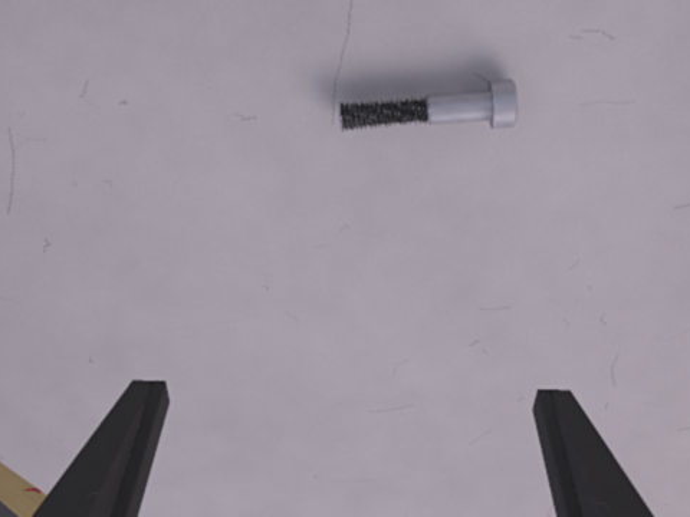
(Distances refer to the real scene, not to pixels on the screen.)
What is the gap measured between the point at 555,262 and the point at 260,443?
0.140m

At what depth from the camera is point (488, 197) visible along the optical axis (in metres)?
0.216

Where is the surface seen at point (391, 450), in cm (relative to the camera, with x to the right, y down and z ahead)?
(1.9, 7.8, 29.7)

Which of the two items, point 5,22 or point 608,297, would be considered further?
point 608,297

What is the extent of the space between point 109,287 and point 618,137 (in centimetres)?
16.5

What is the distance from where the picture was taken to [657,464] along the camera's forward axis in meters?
0.298

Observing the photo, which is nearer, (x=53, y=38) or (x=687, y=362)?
(x=53, y=38)

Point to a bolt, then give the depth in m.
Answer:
(439, 108), 0.187 m

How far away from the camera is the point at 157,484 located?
31.7 centimetres

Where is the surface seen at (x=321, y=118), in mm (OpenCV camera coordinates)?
(-6, -38, 201)

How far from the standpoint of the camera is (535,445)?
0.959 ft

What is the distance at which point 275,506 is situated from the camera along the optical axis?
12.81 inches

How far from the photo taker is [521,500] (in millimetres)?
317

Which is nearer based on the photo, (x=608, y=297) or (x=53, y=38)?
(x=53, y=38)

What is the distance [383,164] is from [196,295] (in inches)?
3.15

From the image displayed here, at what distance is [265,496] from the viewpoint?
32.1 centimetres

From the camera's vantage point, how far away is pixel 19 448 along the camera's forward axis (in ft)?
0.995

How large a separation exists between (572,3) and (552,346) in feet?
0.402
